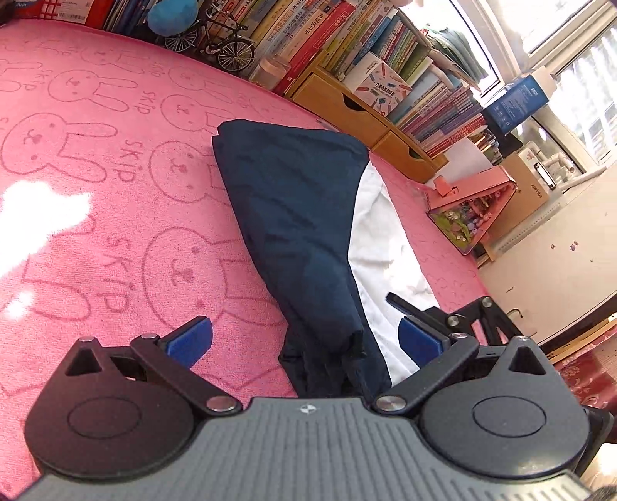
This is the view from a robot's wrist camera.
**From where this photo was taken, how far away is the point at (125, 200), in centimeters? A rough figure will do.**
17 cm

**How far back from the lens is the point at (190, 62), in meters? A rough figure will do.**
0.35 m

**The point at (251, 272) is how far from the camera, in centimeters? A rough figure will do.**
22 cm

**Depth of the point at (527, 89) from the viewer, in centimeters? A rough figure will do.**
55 cm

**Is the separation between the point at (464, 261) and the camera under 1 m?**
yes

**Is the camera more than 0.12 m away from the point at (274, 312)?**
yes

